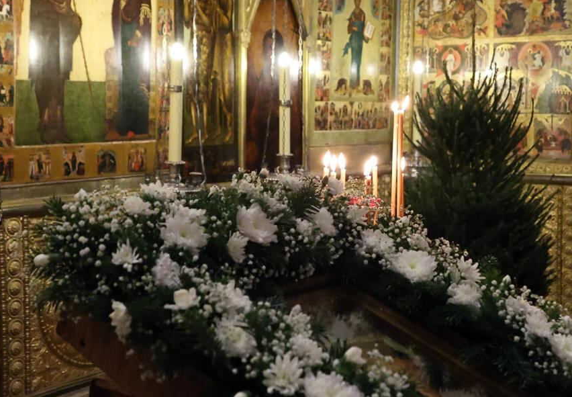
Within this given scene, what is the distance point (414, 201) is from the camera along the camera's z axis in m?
4.93

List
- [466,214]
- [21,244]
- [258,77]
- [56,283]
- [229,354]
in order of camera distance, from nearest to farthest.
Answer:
[229,354], [56,283], [466,214], [21,244], [258,77]

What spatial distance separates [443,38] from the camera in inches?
334

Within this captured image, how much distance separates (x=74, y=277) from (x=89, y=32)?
13.2ft

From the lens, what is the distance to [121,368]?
1980 mm

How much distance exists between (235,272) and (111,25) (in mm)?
4100

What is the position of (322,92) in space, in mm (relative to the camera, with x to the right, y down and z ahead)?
(322, -919, 7966)

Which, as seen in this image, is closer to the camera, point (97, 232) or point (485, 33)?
point (97, 232)

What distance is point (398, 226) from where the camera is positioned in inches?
112

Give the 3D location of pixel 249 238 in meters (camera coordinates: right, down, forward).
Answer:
(-0.09, 0.10, 2.30)

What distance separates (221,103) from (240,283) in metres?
4.80

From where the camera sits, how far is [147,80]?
6.27 metres

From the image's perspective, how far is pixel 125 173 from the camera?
6200 millimetres

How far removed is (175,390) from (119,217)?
19.7 inches

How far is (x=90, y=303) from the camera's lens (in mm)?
2030

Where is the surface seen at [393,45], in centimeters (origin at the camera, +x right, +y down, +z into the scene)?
(103, -147, 878)

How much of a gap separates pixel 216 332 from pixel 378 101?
23.2 feet

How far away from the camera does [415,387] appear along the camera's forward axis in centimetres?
181

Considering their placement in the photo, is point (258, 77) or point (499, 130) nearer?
point (499, 130)

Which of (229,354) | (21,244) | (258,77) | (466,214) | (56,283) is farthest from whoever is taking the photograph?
(258,77)

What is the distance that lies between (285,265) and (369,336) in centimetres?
28

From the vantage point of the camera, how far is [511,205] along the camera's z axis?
15.6 feet

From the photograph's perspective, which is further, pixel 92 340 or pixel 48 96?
pixel 48 96
